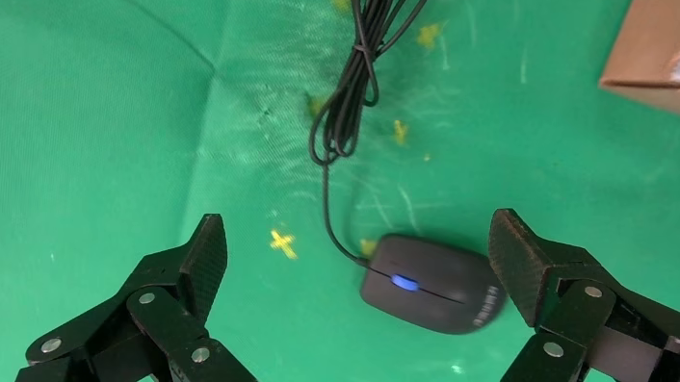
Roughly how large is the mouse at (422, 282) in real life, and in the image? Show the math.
Actual span ≈ 9.6 cm
Endpoints: (367, 268), (504, 303)
Span in the image = √((504 - 367)² + (303 - 268)²) = 141 px
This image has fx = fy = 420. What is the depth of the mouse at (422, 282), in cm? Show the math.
Depth = focal length · actual span / span in the image = 420 · 9.6 / 141 = 28.6 cm
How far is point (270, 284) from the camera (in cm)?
28.2
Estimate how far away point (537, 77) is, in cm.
28.2
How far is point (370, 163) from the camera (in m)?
0.273
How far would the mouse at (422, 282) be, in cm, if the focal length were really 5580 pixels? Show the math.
Depth = focal length · actual span / span in the image = 5580 · 9.6 / 141 = 379.9 cm
